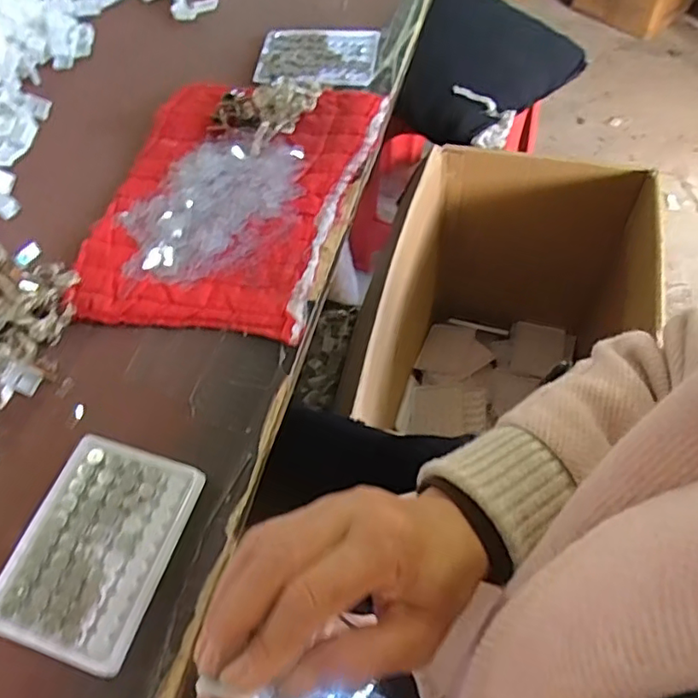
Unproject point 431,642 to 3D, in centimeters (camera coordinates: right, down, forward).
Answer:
(3.5, 12.4, 25.2)

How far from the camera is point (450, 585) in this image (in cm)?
26.3

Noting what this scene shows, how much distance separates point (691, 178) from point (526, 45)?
75.6 cm

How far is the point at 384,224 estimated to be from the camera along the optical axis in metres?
1.281

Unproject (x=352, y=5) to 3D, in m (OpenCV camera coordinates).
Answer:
(0.005, -0.431, 0.751)

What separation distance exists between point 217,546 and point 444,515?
0.586 ft

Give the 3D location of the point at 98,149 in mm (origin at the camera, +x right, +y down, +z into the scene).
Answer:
(-270, -215, 644)

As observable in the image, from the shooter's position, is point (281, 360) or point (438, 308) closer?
point (281, 360)

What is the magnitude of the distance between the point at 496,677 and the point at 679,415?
0.406 ft

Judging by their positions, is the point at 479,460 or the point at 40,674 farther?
the point at 40,674

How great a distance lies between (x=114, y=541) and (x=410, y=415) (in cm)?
75.0

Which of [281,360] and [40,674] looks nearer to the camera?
[40,674]

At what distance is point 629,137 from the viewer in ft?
5.280

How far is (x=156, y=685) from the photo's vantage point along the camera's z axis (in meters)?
0.362

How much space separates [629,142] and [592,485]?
5.276 feet

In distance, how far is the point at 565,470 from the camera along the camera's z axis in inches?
12.46

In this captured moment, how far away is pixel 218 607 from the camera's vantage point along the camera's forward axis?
244 mm

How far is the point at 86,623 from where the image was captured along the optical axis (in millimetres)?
366

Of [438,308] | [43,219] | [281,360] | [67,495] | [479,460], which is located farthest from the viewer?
[438,308]

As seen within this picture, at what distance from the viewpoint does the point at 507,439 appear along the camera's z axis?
335mm

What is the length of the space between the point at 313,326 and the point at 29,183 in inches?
13.76

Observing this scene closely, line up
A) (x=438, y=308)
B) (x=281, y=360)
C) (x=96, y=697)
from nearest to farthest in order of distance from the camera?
1. (x=96, y=697)
2. (x=281, y=360)
3. (x=438, y=308)

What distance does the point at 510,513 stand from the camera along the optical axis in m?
0.299
